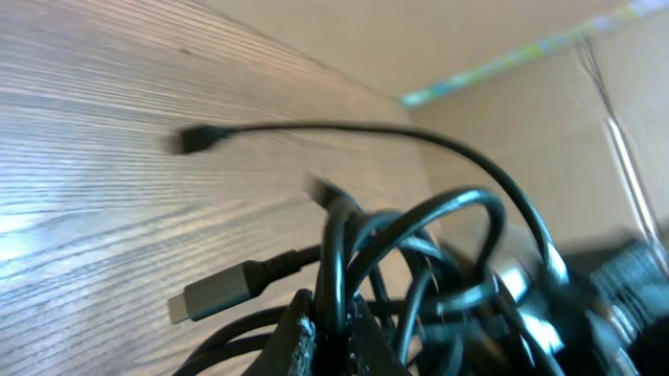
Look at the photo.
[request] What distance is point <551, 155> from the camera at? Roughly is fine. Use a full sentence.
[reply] Relative to the camera, point <551, 155> sits at a depth of 33 in.
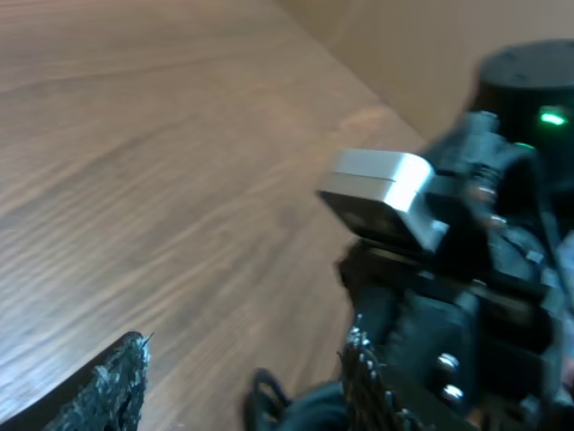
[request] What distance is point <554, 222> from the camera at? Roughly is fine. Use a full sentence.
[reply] Relative to the camera, point <554, 222> sits at a depth of 8 in.
